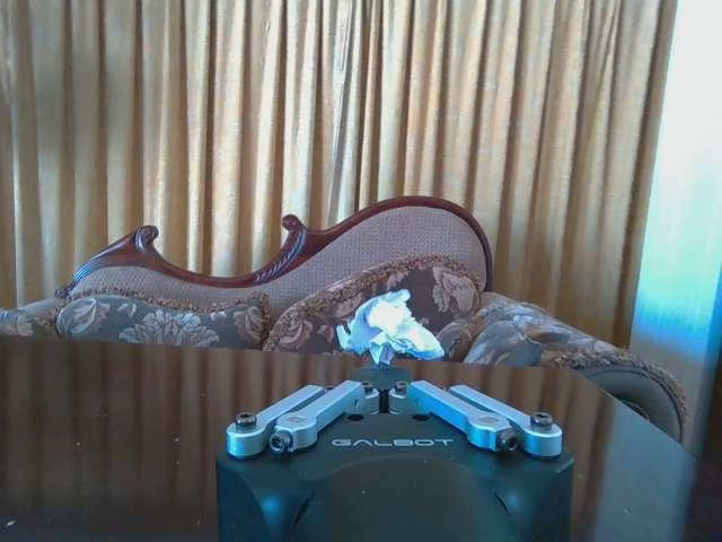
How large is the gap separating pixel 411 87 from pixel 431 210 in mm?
857

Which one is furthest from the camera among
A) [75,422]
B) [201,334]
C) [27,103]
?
[27,103]

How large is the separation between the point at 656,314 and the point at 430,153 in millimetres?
1252

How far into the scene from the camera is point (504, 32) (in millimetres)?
2194

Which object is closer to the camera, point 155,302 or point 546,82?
point 155,302

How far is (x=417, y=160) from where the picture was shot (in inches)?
89.55

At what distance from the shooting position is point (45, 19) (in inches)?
82.17

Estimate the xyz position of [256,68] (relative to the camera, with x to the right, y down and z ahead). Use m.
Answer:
(-0.490, -1.013, 2.159)

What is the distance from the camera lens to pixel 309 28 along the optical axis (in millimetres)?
2127

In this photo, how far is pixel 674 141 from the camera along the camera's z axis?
1.797 meters

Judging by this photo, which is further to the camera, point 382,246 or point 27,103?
point 27,103

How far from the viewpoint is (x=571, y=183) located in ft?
7.499

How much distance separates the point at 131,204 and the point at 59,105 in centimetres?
57.4

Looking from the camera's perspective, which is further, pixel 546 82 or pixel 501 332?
pixel 546 82

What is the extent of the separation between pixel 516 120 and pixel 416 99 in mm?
522

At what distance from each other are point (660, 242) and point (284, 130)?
1.771m

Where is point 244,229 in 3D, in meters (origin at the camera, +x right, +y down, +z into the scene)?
(-0.574, -0.228, 2.262)

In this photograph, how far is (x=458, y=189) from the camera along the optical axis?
2295mm

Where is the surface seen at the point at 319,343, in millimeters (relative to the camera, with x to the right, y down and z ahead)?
(-119, 228, 1449)

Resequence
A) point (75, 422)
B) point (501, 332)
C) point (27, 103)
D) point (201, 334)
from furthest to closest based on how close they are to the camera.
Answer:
point (27, 103) → point (201, 334) → point (501, 332) → point (75, 422)

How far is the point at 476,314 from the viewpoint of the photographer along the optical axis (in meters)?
1.478

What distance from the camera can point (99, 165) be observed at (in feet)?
7.219

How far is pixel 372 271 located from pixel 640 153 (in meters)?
1.705
